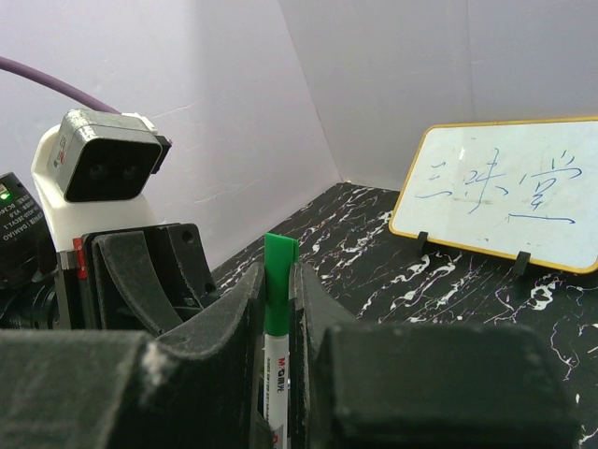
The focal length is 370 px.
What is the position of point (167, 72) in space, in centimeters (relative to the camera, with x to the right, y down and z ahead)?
(-25.5, -30.0, 70.6)

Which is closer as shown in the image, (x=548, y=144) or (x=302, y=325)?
(x=302, y=325)

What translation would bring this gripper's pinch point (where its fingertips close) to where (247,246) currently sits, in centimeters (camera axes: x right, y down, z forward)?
(-11.2, 2.5, 69.1)

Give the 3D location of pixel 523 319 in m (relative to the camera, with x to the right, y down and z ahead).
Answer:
(0.260, 0.106, 0.423)

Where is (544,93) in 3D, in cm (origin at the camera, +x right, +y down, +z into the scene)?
(34.5, -19.0, 51.3)

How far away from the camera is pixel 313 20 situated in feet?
2.497

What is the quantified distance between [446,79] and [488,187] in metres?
0.208

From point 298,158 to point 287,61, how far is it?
0.733 ft

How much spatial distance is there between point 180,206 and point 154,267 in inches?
23.57

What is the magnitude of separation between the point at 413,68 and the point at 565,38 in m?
0.236

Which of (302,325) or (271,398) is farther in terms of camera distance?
(271,398)

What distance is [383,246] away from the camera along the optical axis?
2.121ft

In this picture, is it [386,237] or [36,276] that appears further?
[386,237]

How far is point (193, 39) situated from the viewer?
0.720 meters

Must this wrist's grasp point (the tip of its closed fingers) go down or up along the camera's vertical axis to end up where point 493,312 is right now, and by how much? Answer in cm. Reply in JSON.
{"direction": "down", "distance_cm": 8.7}

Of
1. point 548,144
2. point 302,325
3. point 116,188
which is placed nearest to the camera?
point 302,325

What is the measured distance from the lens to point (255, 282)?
11.5cm

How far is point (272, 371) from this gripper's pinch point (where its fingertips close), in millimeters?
45

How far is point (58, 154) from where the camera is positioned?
0.567 ft

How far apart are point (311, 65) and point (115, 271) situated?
2.569 feet

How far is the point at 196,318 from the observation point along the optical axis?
8.7cm

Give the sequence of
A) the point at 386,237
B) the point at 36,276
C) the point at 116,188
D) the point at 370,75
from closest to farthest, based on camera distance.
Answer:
the point at 116,188 → the point at 36,276 → the point at 386,237 → the point at 370,75

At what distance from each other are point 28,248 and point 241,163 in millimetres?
636

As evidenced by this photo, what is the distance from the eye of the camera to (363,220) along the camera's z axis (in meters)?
0.752

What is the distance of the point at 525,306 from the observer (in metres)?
0.437

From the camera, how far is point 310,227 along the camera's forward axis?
80.6 centimetres

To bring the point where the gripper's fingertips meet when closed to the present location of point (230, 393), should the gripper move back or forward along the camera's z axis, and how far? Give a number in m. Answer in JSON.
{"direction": "back", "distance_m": 0.094}
